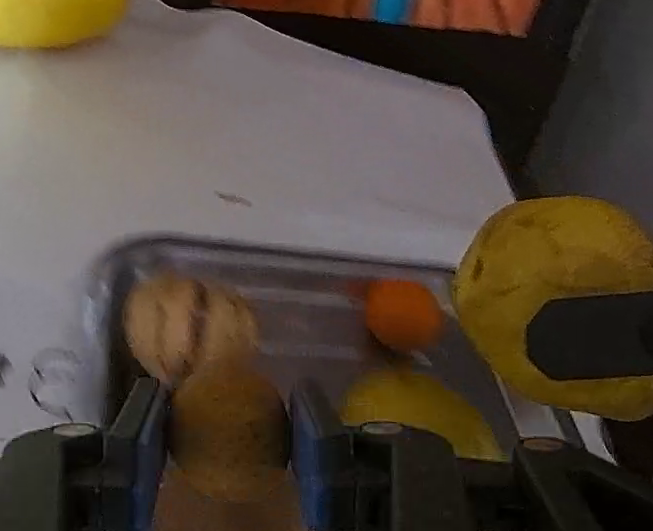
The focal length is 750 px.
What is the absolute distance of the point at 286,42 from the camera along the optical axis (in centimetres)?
58.9

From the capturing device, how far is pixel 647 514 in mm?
82

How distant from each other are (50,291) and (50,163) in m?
0.099

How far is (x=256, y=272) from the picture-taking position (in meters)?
0.331

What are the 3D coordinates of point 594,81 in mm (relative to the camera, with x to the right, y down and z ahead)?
(579, -379, 1475)

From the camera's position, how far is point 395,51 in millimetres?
1059

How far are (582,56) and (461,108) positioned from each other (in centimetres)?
109.9

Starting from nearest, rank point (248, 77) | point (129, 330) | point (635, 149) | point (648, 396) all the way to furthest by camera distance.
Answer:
point (648, 396) → point (129, 330) → point (248, 77) → point (635, 149)

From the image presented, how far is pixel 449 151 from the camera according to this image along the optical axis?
1.698ft

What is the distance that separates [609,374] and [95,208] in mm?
265

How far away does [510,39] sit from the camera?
3.843ft

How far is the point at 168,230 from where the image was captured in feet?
1.156

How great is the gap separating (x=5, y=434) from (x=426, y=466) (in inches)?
7.34

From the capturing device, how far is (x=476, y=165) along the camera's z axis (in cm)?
51.1

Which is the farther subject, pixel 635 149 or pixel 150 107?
pixel 635 149

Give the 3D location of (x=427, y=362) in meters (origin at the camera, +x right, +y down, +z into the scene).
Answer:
(0.045, 0.043, 0.325)

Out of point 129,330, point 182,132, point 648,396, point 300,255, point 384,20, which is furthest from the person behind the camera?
point 384,20

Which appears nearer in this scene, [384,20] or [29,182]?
[29,182]

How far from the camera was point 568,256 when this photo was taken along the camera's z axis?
0.571 ft

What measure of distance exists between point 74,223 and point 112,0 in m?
0.198

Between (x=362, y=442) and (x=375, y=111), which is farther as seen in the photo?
(x=375, y=111)

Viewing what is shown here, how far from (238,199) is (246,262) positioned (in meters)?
0.071

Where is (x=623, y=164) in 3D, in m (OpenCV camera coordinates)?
(0.575, -0.184, 1.337)
